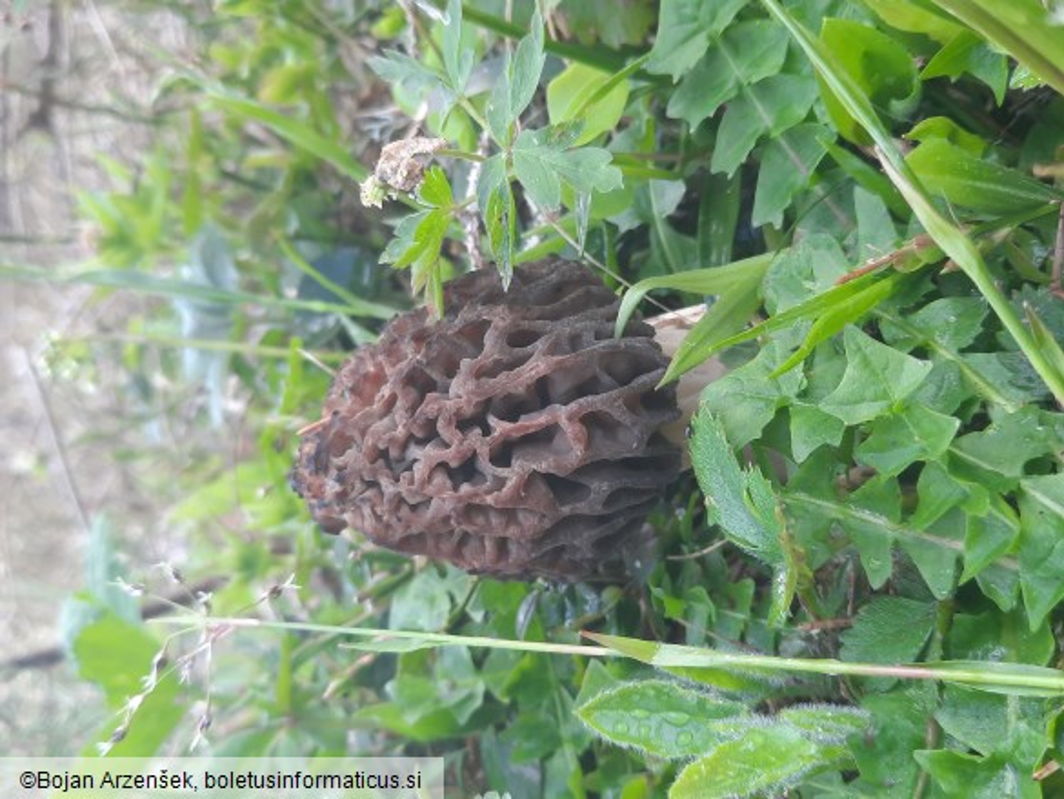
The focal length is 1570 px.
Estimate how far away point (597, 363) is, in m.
0.222
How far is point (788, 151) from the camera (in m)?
0.228
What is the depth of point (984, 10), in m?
0.180
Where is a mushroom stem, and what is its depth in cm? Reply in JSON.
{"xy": [690, 379], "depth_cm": 23.7}
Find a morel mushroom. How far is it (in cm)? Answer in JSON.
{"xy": [499, 428], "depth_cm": 22.0}
